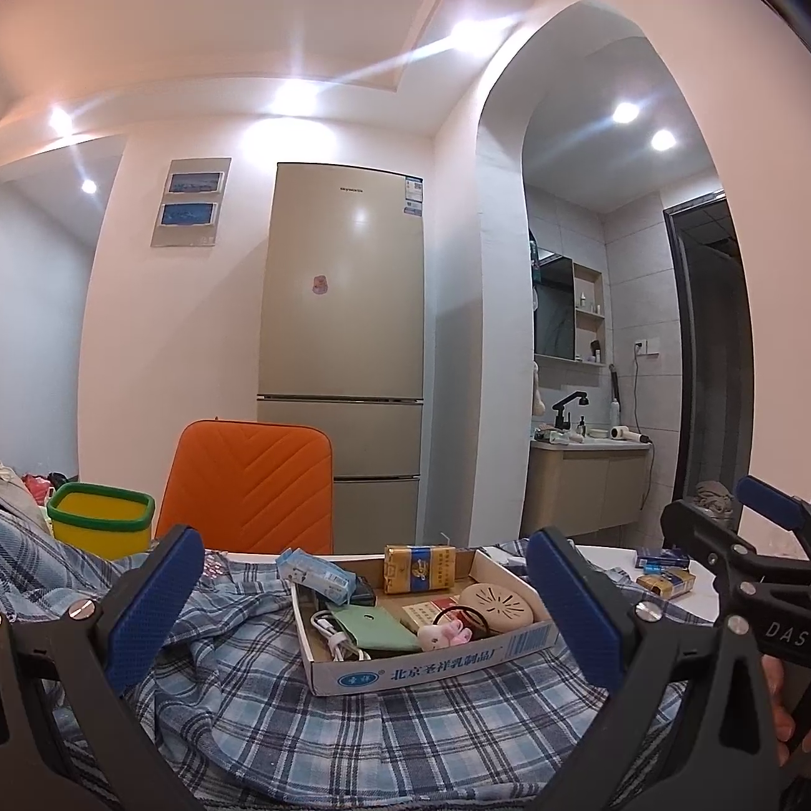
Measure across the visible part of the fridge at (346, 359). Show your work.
Physical span ~ 50.7 cm
Opposite edges: (259, 356), (422, 362)
Span in pixels = sqrt((422 - 259)**2 + (362 - 356)**2) = 163 px
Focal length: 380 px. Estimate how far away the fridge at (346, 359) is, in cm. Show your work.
Depth = focal length * physical span / span in pixels = 380 * 50.7 / 163 = 118.2 cm
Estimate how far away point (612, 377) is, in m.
1.974
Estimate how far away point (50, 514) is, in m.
0.322
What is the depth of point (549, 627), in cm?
28.4
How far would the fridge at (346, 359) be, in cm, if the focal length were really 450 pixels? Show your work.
Depth = focal length * physical span / span in pixels = 450 * 50.7 / 163 = 140.0 cm
